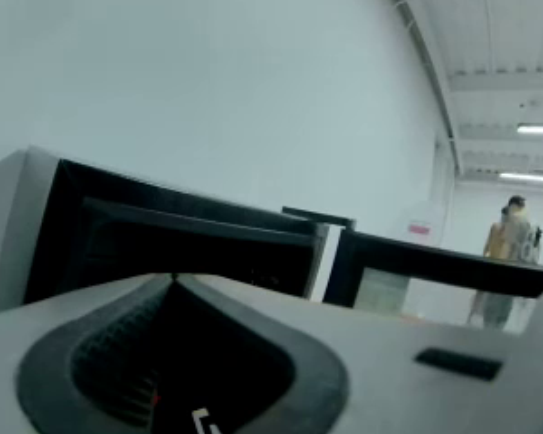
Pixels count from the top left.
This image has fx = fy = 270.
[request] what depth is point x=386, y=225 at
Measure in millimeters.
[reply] 2338 millimeters
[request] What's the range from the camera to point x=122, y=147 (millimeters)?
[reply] 478 millimeters
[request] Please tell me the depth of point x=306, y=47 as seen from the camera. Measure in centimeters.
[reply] 93.5 centimeters
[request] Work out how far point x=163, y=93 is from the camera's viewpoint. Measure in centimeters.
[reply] 52.0 centimeters
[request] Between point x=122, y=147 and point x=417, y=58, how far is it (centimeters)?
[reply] 308.2 centimeters
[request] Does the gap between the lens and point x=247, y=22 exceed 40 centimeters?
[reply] yes
